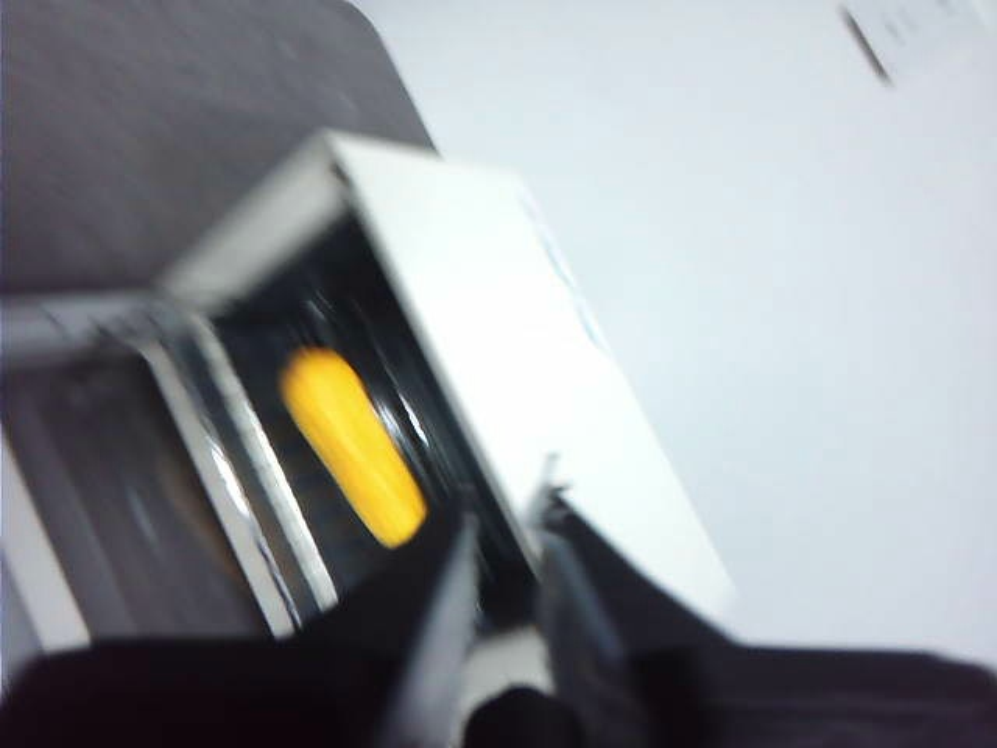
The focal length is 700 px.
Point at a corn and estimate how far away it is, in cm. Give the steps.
Pixel: (355, 444)
Edges: (322, 463), (384, 426)
Span in the image = √((384 − 322)² + (463 − 426)²) = 72 px
Real span ≈ 4.1 cm
Depth = focal length × real span ÷ span in the image = 700 × 4.1 ÷ 72 = 39.9 cm
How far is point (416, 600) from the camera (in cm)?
8.8
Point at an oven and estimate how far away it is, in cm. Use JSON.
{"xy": [530, 343], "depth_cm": 42.8}
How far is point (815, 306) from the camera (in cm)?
71.9
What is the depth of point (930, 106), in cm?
63.2
